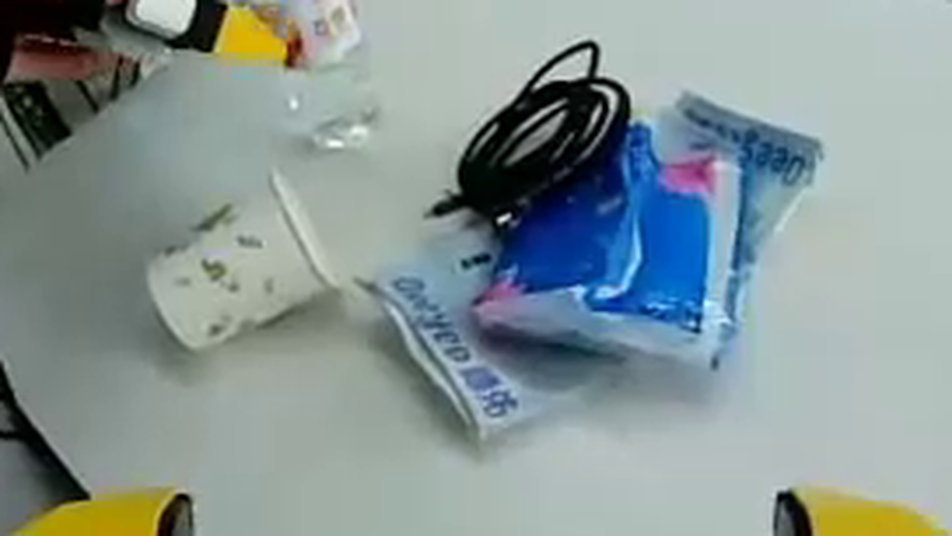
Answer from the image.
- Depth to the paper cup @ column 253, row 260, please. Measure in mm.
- 327 mm
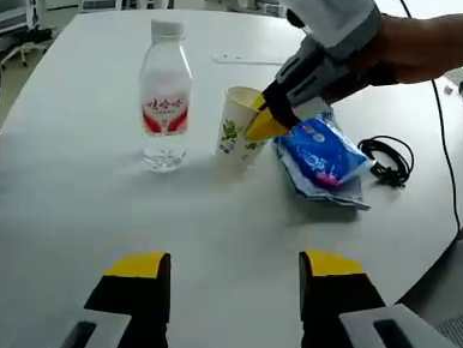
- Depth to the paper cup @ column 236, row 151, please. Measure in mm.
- 294 mm
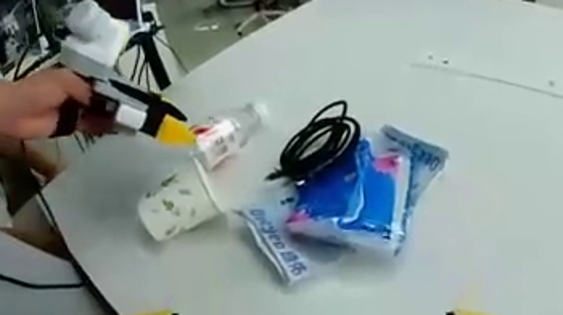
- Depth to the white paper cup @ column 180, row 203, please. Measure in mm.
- 322 mm
